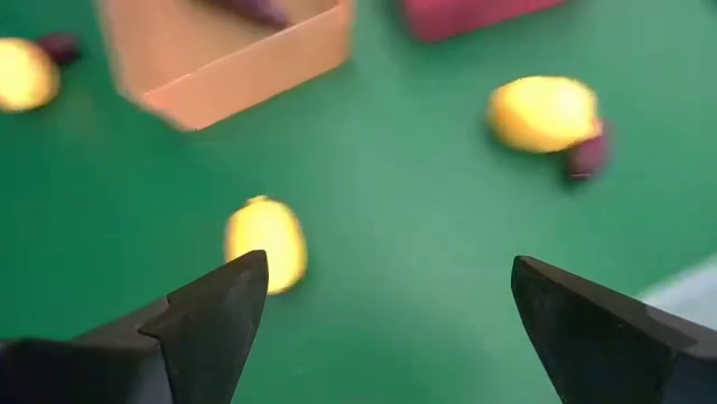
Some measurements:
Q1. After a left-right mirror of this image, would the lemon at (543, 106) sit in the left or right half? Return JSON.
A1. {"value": "left"}

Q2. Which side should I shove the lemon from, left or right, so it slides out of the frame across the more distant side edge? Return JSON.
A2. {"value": "right"}

